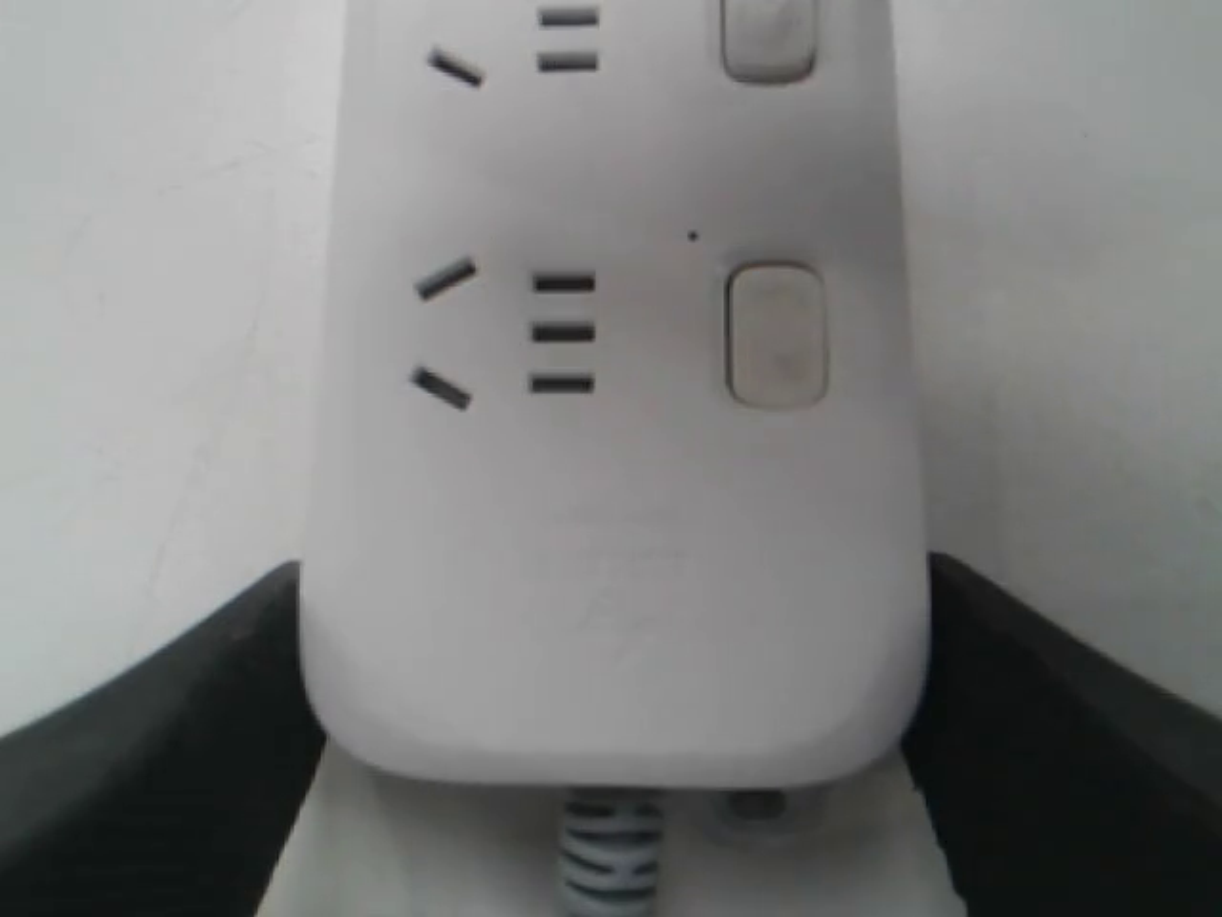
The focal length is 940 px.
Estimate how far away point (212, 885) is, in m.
0.094
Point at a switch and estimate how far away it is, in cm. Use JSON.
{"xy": [774, 300], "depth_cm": 11.1}
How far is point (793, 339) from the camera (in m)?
0.109
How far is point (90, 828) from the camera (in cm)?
7.4
